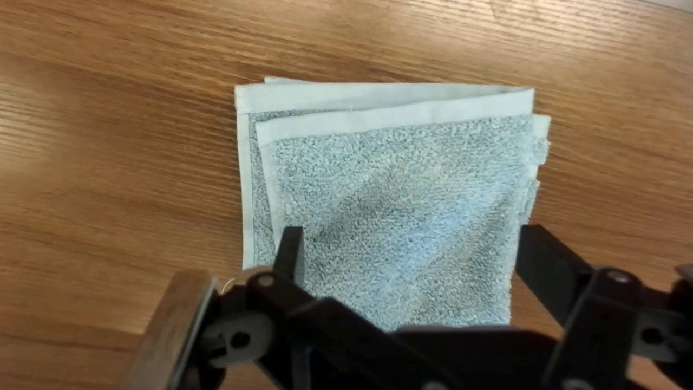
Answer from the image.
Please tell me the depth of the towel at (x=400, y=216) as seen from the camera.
26.7 cm
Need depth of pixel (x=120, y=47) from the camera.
23.1 cm
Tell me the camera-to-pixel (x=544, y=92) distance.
24.8 cm
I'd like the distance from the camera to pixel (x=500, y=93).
24.3 cm
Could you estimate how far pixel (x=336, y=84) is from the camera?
24.0 cm
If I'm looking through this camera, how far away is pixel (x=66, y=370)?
29.3 cm
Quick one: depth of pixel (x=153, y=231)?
26.3 cm
